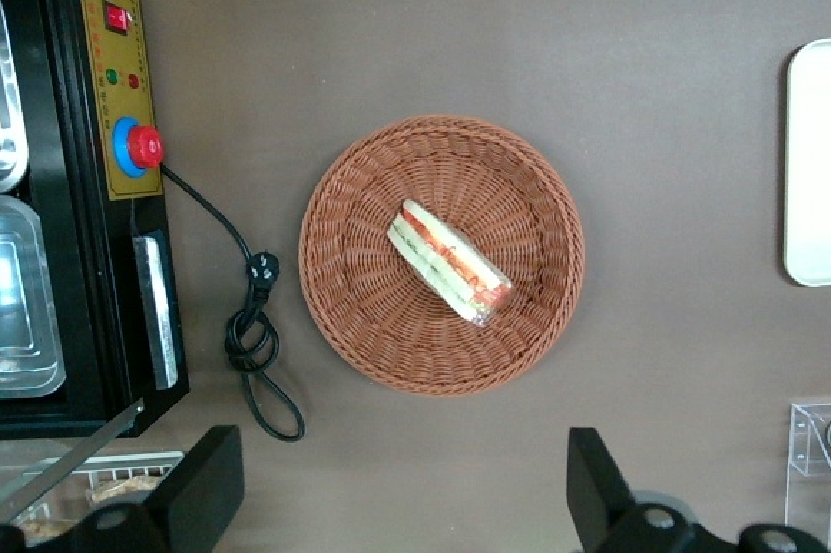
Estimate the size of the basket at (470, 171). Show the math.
True size ≈ 28.9 cm
Opposite edges: (300, 255), (583, 255)
Size in pixels = 583 − 300 = 283 px
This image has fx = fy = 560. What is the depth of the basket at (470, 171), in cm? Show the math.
Depth = focal length × true size / size in pixels = 560 × 28.9 / 283 = 57.2 cm
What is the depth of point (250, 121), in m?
0.599
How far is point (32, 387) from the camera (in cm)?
53.3
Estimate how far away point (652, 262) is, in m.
0.626
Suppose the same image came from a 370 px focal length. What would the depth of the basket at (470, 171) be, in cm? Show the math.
Depth = focal length × true size / size in pixels = 370 × 28.9 / 283 = 37.8 cm
